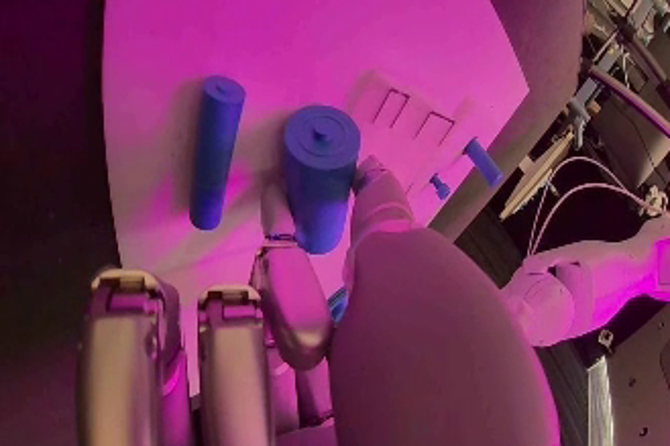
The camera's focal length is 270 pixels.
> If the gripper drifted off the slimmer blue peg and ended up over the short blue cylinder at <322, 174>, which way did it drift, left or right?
right
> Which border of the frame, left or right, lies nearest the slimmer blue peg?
left
